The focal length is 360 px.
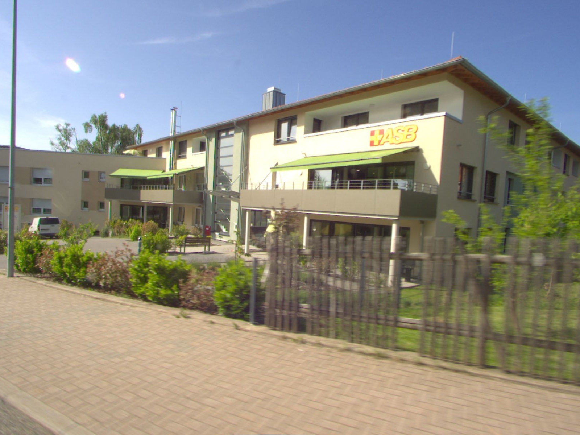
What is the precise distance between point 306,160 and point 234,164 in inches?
314

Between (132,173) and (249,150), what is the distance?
14850mm

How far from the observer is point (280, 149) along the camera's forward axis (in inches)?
905

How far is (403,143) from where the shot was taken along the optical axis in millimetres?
16774

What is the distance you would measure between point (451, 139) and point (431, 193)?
2462 millimetres

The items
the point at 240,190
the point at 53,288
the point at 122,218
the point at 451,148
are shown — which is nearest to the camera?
the point at 53,288

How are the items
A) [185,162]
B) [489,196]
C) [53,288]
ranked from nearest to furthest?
[53,288], [489,196], [185,162]

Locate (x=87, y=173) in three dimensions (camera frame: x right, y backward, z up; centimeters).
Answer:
(-2170, -3702, 454)

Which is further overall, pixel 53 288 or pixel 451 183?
pixel 451 183

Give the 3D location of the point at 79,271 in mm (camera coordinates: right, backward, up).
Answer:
(-4843, -7902, -1194)

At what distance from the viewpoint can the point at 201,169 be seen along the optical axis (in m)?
30.3

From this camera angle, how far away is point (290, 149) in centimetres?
2225

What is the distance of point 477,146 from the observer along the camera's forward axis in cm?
1797

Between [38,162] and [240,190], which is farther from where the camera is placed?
[38,162]

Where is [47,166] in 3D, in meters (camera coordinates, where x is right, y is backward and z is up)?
(-24.23, -34.22, 4.84)

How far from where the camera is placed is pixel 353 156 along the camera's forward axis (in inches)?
712

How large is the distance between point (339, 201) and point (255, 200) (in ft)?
19.3

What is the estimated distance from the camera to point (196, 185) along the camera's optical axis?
3142cm

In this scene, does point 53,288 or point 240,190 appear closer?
point 53,288

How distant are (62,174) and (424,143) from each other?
3403 centimetres

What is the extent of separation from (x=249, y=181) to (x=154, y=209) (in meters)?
15.4

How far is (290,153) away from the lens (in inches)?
875

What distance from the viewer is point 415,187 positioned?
1417cm
